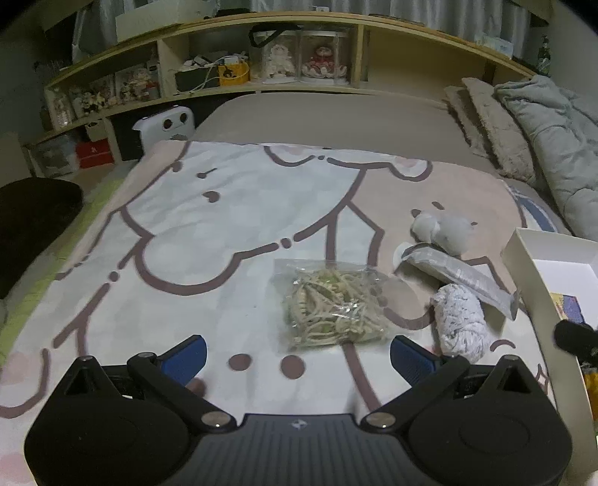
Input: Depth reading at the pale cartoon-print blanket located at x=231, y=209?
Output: 0.346m
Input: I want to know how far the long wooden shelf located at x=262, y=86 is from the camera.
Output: 0.826m
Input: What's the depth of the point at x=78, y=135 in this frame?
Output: 0.922m
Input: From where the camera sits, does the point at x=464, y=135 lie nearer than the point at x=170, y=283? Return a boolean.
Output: false
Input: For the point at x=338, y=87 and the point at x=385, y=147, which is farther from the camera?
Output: the point at x=338, y=87
